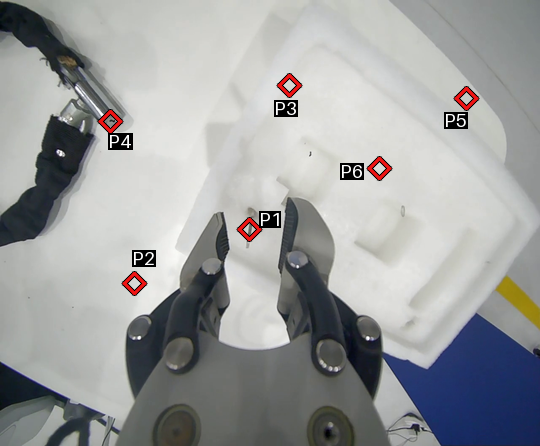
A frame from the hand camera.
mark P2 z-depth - 0.213 meters
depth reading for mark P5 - 0.178 meters
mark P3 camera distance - 0.138 meters
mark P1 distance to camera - 0.166 meters
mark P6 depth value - 0.161 meters
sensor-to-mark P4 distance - 0.162 meters
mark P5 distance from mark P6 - 0.137 meters
